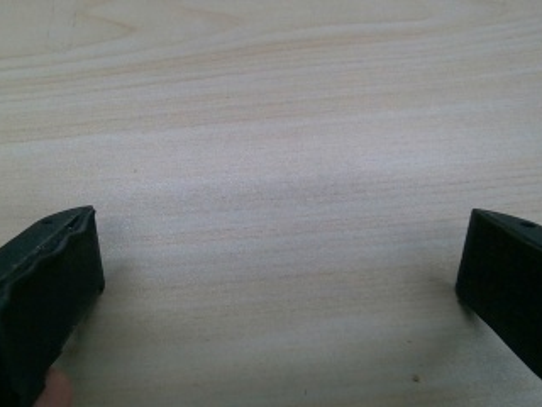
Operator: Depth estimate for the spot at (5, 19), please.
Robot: 13.7 cm
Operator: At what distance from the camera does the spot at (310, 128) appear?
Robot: 12.1 cm
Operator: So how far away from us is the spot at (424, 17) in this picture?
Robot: 14.8 cm
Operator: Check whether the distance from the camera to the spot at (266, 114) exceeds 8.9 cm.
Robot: Yes
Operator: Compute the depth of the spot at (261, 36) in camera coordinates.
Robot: 13.9 cm
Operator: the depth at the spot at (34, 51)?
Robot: 13.1 cm
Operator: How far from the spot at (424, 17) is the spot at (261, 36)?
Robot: 6.5 cm
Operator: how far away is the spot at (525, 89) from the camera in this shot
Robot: 13.3 cm
